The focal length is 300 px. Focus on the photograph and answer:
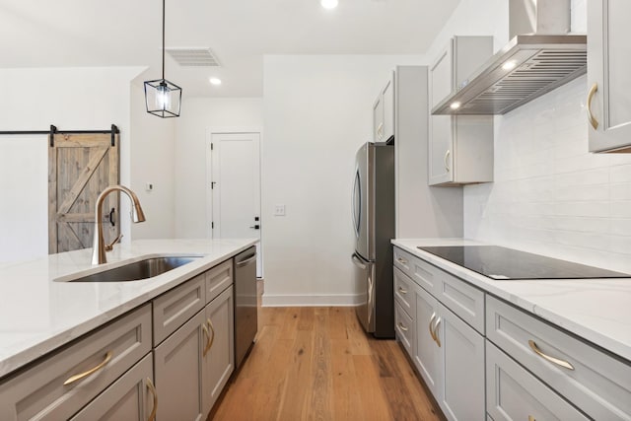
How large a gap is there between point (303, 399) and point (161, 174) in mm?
3689

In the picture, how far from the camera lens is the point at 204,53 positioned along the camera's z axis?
3350mm

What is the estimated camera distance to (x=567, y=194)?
4.88 feet

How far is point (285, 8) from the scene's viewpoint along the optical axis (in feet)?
8.56

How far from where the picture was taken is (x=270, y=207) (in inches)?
135

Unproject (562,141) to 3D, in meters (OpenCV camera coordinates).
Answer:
(1.24, -0.35, 1.53)

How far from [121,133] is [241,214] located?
183 cm

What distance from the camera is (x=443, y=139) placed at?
2234 mm

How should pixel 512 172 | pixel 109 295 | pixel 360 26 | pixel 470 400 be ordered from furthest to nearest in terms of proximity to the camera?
pixel 360 26 → pixel 512 172 → pixel 470 400 → pixel 109 295

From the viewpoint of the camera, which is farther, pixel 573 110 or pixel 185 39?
pixel 185 39

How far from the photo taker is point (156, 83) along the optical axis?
2.10 m

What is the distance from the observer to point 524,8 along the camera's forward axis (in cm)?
158

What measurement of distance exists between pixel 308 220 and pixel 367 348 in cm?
152

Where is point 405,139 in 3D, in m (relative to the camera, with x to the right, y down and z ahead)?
(0.74, -0.58, 2.49)

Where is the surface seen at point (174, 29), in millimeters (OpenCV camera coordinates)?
(-1346, -1726, 2893)

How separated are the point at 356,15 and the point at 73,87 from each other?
11.5 ft

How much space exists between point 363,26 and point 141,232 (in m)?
3.54

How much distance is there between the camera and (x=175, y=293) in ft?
3.75

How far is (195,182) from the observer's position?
15.3 feet

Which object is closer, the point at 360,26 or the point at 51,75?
the point at 360,26

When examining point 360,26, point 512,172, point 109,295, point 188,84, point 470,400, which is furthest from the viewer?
point 188,84

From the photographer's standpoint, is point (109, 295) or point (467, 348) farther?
point (467, 348)

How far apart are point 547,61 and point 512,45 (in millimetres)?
269
